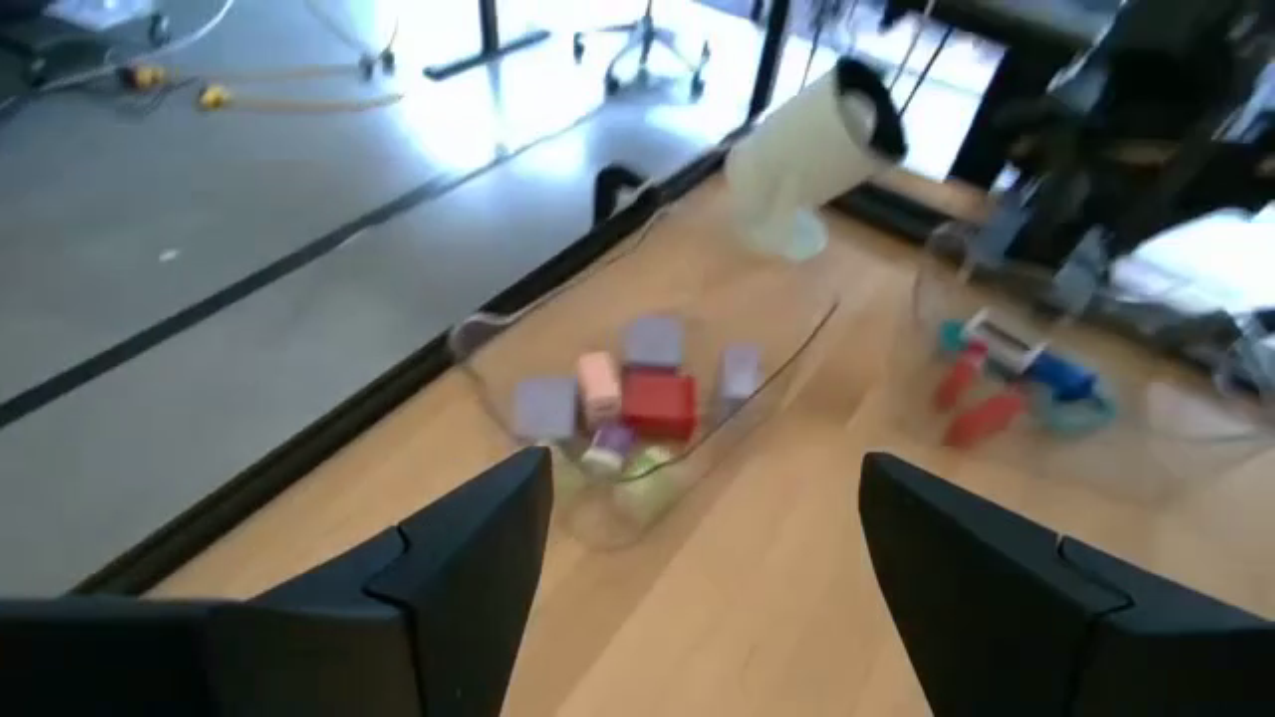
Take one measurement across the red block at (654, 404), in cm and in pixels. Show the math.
Physical size: about 5.5 cm
Edge pixels: (623, 402), (695, 407)
Apparent size = sqrt((695 - 623)^2 + (407 - 402)^2) = 72 px
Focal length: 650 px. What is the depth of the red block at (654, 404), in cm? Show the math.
Depth = focal length * physical size / apparent size = 650 * 5.5 / 72 = 49.7 cm
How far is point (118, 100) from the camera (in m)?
2.382
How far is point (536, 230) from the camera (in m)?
2.094
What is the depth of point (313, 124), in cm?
239.8
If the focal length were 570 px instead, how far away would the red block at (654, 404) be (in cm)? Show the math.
Depth = focal length * physical size / apparent size = 570 * 5.5 / 72 = 43.5 cm
